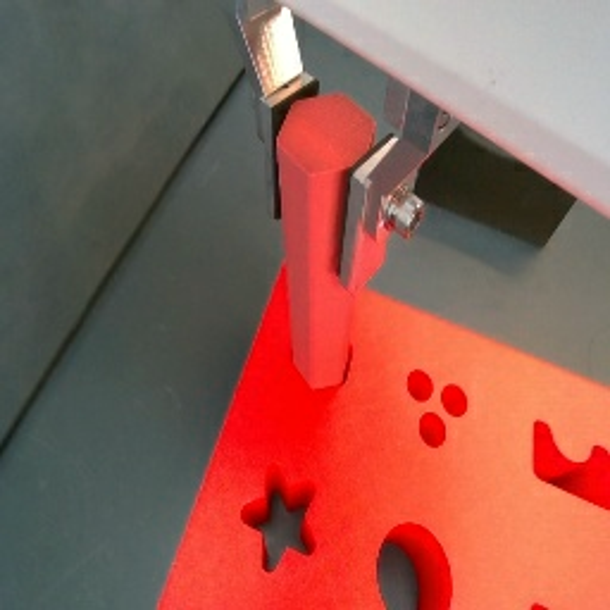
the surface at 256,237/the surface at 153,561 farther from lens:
The surface at 256,237.
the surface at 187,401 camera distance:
25.6 cm.
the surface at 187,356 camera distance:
27.0 cm.
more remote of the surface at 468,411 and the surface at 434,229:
The surface at 434,229.
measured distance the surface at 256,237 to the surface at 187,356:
9.7 cm.
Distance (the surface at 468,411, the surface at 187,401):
17.8 cm.
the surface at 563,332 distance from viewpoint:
29.2 cm.
